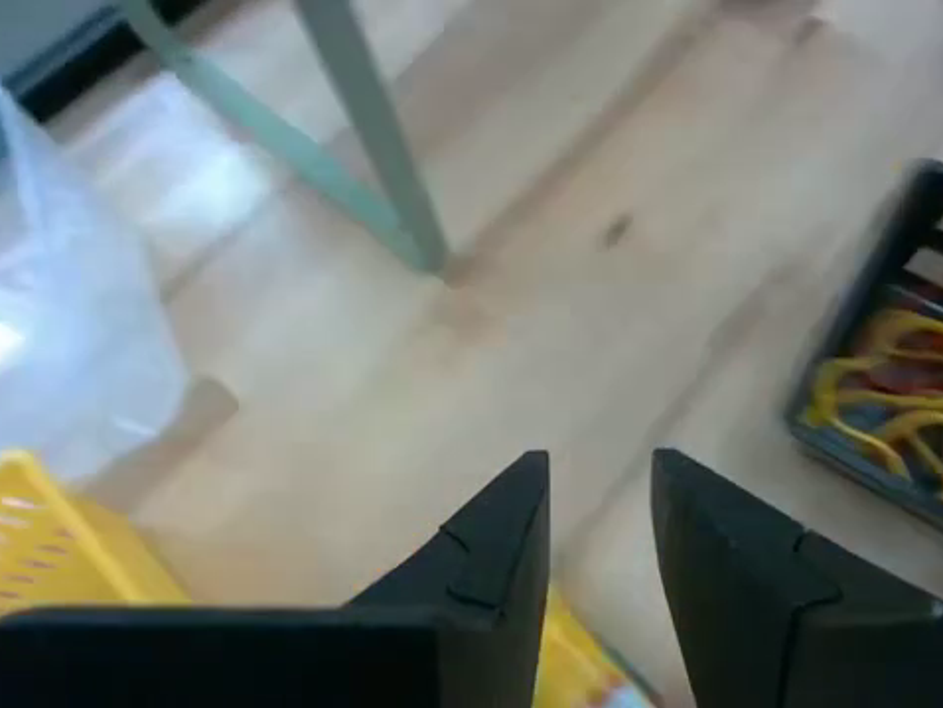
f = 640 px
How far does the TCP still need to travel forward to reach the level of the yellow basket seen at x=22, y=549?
About 3.8 in along the axis.
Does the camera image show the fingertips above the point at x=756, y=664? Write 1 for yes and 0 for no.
1.
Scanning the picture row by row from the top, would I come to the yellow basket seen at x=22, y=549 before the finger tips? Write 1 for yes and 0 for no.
0.
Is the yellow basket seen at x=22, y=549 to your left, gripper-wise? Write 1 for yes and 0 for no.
1
